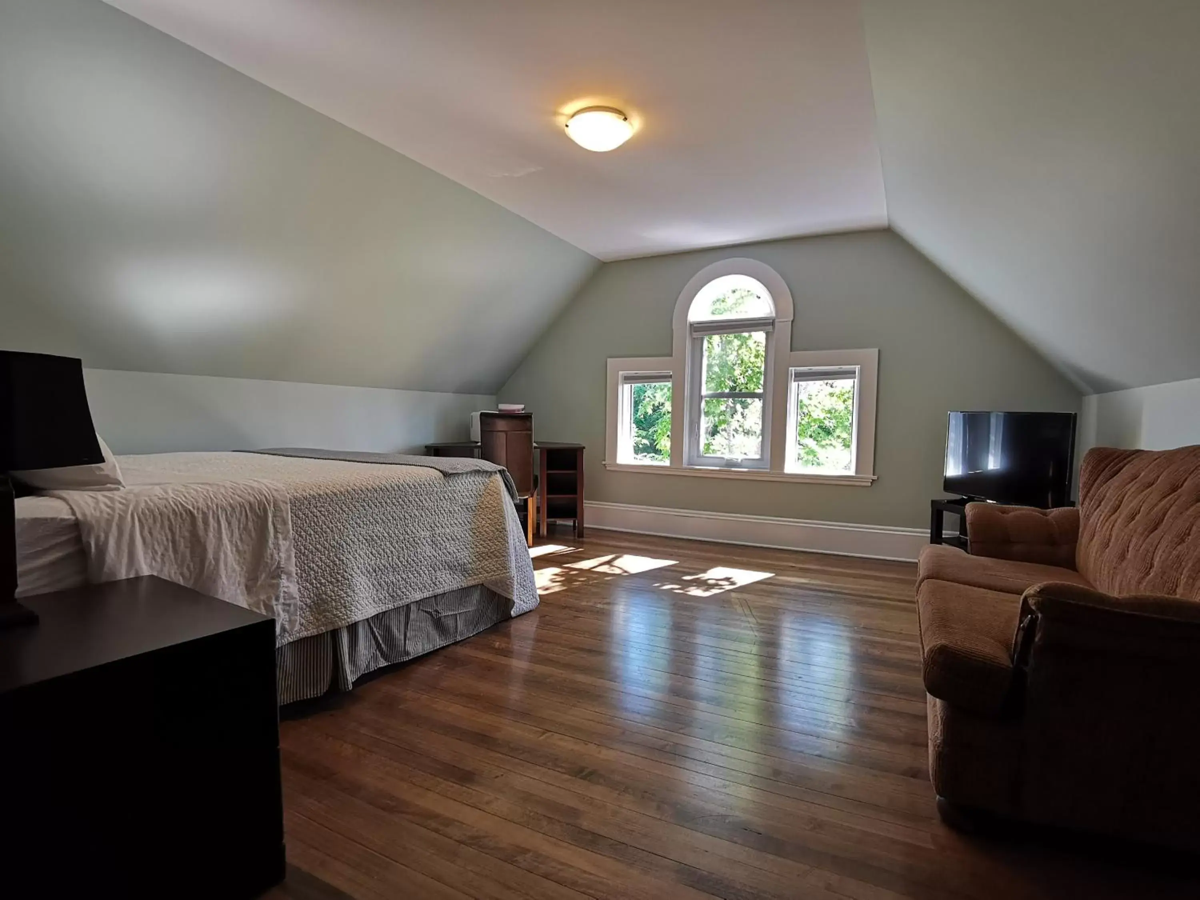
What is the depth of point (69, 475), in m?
1.765
